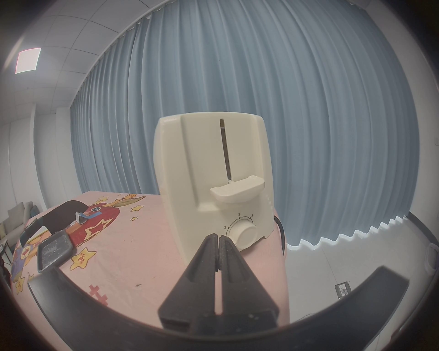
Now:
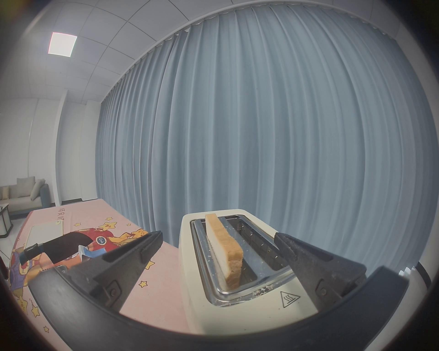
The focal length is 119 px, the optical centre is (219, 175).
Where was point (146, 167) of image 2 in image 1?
[127, 154]
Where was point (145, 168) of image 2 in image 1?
[126, 155]
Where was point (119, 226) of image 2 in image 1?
[111, 198]
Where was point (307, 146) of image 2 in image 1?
[269, 102]
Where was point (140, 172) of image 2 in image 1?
[122, 161]
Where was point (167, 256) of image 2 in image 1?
[153, 200]
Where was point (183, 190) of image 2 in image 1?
hidden
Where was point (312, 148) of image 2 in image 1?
[275, 104]
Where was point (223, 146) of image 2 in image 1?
hidden
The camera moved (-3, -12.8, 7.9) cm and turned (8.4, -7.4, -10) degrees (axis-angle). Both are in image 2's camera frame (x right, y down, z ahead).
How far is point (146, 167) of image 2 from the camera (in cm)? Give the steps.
In image 1: (127, 154)
Lens distortion: too large to triangulate
Estimated depth ~ 108.6 cm
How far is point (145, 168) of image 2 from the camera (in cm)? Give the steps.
In image 1: (126, 155)
Lens distortion: too large to triangulate
Estimated depth ~ 109.4 cm
